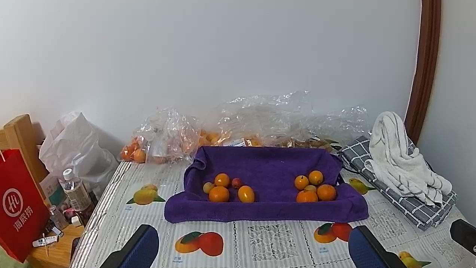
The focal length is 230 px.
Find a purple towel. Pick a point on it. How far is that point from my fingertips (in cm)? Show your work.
Where the fingertips would meet: at (253, 221), depth ~ 13.1 cm
Purple towel: at (265, 210), depth ~ 41.3 cm
Ahead = object depth - fingertip depth = 41.3 - 13.1 = 28.2 cm
Right of the fingertips ~ 2.1 cm
Down from the fingertips ~ 5.4 cm
Total distance = sqrt(ahead**2 + right**2 + down**2) = sqrt(28.2**2 + 2.1**2 + 5.4**2) = 28.8 cm
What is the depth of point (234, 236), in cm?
38.9
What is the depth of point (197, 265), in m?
0.332
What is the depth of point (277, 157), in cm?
58.5
